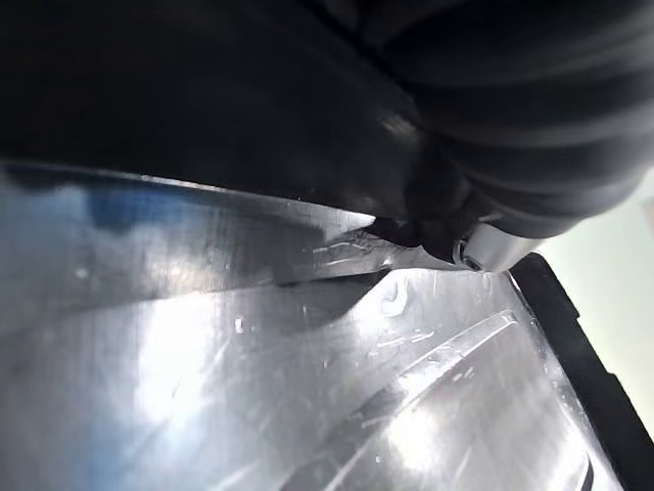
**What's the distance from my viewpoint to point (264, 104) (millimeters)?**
63

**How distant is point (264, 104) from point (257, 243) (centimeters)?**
4.1

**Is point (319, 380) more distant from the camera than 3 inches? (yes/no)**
yes

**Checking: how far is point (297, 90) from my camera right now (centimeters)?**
6.2

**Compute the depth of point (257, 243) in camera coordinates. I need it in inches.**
3.7

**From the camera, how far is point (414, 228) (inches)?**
4.8

